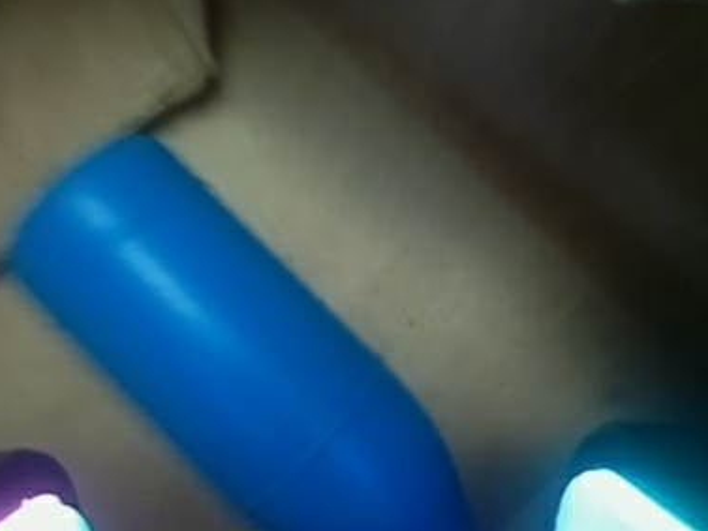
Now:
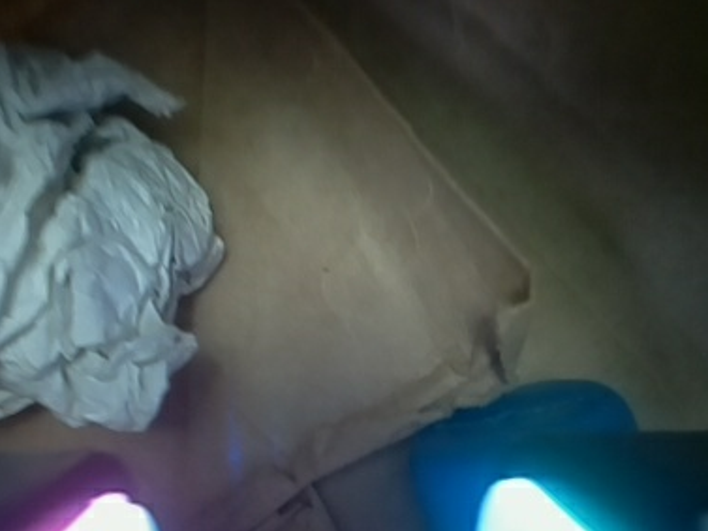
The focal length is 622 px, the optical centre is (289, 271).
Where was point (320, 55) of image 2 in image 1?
out of view
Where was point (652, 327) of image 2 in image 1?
out of view
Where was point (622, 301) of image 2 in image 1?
out of view
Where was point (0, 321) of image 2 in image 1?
out of view
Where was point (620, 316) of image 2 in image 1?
out of view
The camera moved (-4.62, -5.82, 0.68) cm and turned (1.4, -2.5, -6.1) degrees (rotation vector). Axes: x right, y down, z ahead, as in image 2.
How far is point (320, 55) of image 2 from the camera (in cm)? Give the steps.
Same point in image 1: out of view, so can't triangulate
Depth by eye ≈ 11.7 cm
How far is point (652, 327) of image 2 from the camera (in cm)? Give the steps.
Same point in image 1: out of view, so can't triangulate
Depth by eye ≈ 11.2 cm
